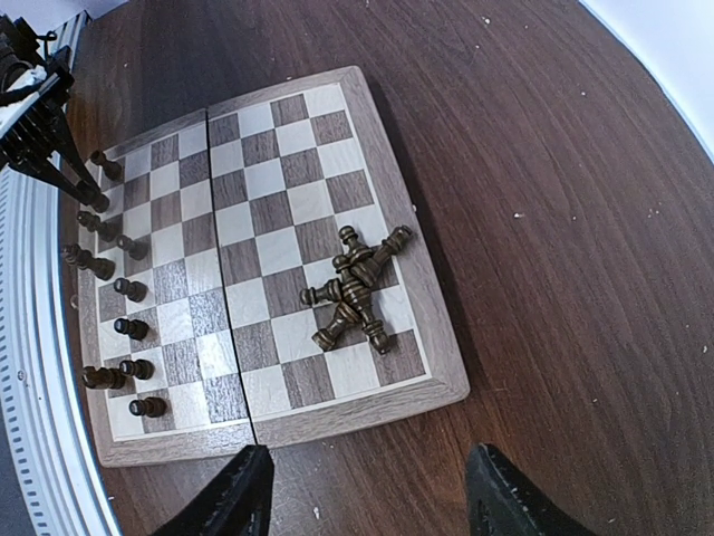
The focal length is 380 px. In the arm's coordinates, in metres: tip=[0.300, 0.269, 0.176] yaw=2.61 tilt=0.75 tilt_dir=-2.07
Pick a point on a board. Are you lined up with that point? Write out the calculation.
Board: at (296, 156)
Spot straight below the gripper: (376, 425)
Offset right in the picture ≈ -0.056 m
Offset up in the picture ≈ 0.194 m
Picture right, in the arm's axes = (cos(yaw), sin(yaw)) = (cos(2.61), sin(2.61)) = (-0.862, 0.507)
Picture up, in the arm's axes = (-sin(yaw), cos(yaw)) = (-0.507, -0.862)
Move = offset right × picture right + offset up × picture up = -0.056 × (-0.862, 0.507) + 0.194 × (-0.507, -0.862) = (-0.050, -0.196) m
New position = tip + move = (0.300, 0.269) + (-0.050, -0.196) = (0.250, 0.073) m
Length of the move = √((-0.050)² + (-0.196)²) = 0.202 m
Lined up (within 0.02 m)? 0.202 ≥ 0.02, so no
